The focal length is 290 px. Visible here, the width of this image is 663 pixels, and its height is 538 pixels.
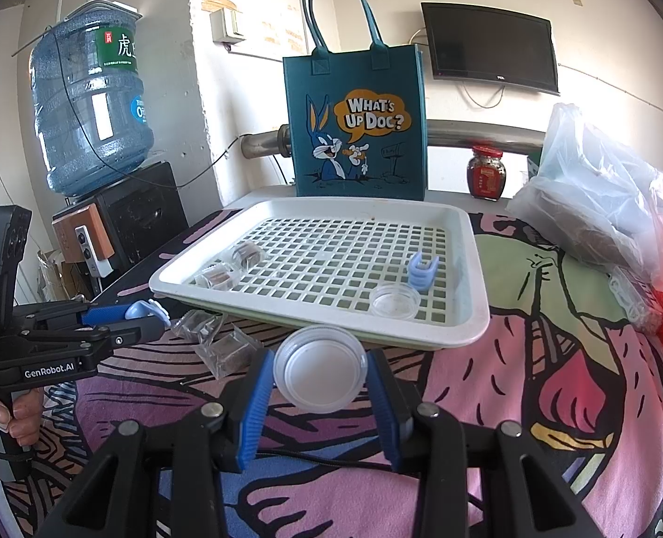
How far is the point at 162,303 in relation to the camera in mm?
280

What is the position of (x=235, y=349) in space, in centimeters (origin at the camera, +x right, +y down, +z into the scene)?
(-6.8, 5.7, 19.2)

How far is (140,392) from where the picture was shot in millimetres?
175

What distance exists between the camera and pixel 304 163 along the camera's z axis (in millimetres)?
534

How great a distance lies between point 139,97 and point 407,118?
52.3 centimetres

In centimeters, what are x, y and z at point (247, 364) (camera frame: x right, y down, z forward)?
(-6.2, 7.0, 19.6)

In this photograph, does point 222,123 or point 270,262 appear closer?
point 270,262

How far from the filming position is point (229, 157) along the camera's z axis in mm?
598

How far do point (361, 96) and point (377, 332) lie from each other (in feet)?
1.467

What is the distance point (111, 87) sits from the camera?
1.054 ft

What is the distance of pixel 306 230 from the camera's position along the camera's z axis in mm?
379

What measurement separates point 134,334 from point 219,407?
12.7cm

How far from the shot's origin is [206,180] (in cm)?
57.1

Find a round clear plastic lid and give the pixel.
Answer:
[321,371]

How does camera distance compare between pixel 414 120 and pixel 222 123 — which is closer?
pixel 414 120

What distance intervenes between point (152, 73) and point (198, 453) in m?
0.739

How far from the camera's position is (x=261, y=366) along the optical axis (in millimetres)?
99

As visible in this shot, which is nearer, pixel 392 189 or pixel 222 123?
pixel 392 189
